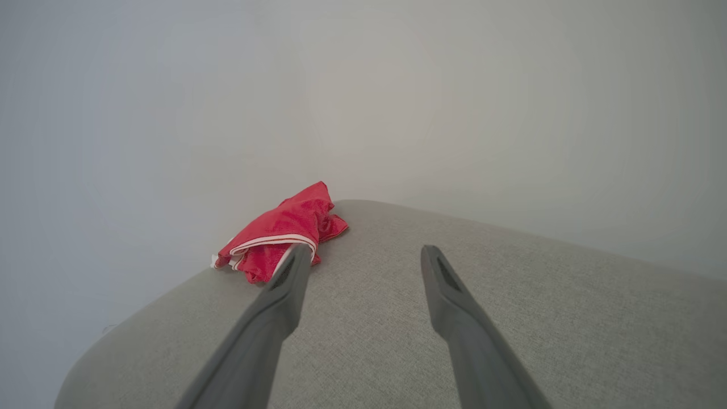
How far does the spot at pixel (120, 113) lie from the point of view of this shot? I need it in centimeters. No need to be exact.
69 cm
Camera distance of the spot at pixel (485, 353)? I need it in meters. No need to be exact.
0.07 m
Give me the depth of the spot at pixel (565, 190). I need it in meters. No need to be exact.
0.40 m
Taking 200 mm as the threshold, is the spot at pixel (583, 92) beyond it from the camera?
yes
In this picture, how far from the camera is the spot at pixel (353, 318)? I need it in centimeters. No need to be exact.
27 cm
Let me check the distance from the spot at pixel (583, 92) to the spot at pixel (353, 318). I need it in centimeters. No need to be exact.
38 cm
